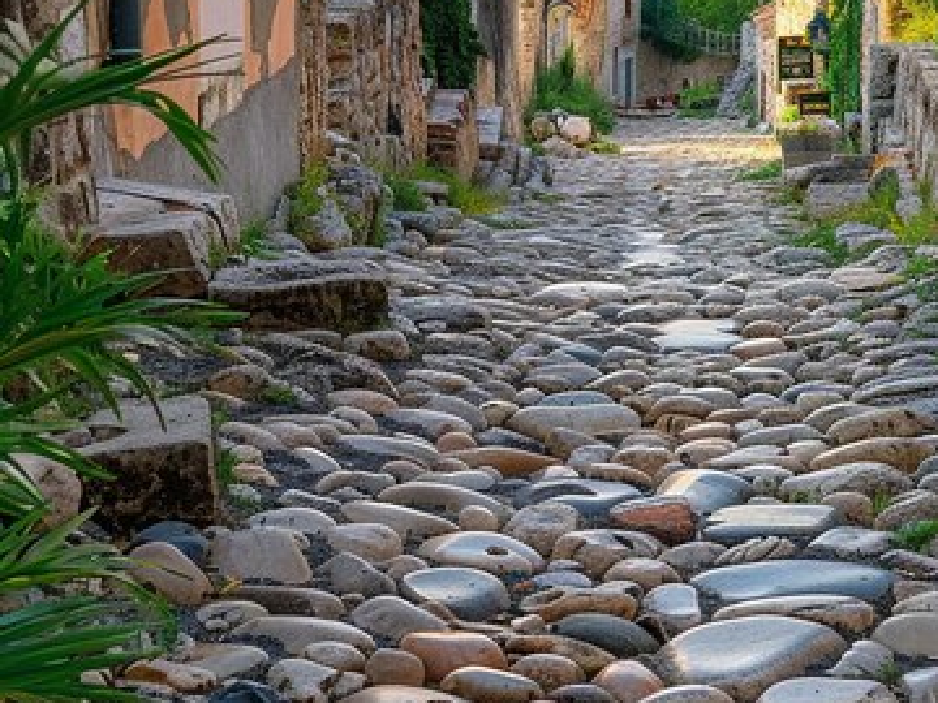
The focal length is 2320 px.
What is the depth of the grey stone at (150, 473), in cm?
480.1
